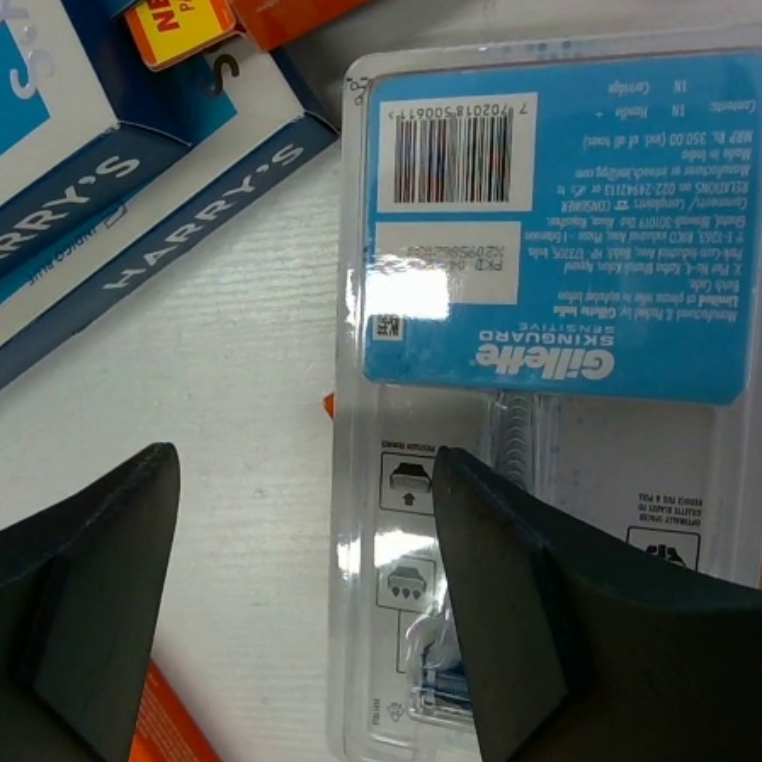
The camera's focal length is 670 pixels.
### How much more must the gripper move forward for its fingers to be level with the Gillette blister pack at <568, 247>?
32 mm

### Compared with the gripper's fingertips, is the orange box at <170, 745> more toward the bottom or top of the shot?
bottom

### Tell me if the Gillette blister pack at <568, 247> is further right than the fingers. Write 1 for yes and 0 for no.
1

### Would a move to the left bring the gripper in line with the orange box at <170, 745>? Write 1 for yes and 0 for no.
1

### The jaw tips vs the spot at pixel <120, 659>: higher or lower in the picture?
higher

